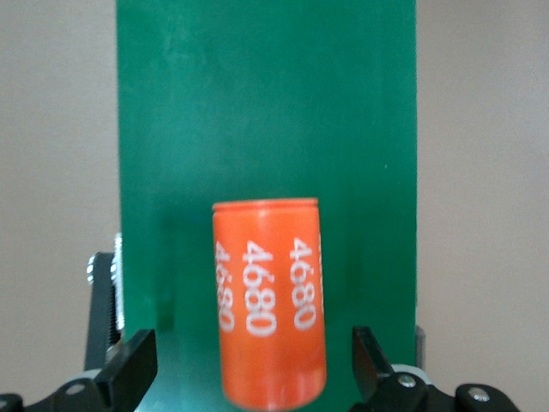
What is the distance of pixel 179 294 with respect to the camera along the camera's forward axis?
16.0 cm

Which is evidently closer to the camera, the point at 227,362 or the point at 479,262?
the point at 227,362

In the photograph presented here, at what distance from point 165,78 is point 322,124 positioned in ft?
0.257

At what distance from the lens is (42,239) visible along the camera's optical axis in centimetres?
21.9

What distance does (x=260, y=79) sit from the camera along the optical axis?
162 millimetres

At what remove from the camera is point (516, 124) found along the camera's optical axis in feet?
0.844

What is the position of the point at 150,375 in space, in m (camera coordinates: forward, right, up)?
(0.142, -0.055, -0.072)

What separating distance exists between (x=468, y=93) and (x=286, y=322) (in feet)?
0.762

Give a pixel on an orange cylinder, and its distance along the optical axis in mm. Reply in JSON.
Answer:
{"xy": [270, 300], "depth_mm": 125}

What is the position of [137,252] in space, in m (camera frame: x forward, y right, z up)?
(0.158, -0.066, -0.020)

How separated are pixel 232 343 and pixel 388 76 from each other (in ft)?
0.481

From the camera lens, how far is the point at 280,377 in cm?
12.6

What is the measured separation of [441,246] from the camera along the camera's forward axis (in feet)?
0.824

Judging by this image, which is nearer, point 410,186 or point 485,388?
point 485,388

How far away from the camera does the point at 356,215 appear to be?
0.168 m

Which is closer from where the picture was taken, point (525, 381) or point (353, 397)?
point (353, 397)

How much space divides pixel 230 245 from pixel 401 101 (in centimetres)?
11.4

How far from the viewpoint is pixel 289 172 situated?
0.538 feet
